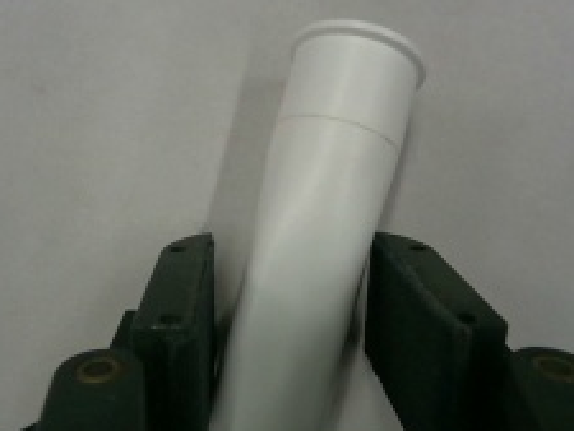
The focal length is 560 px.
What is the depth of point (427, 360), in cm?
7.4
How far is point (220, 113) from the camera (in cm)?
12.1
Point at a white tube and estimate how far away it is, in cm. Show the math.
Location: (358, 67)
Endpoints: (248, 269), (352, 295)
Size in the image = √((352 − 248)² + (295 − 269)²) = 107 px
True size ≈ 1.8 cm
Distance from the camera = focal length × true size / size in the image = 560 × 1.8 / 107 = 9.4 cm
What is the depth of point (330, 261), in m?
0.093
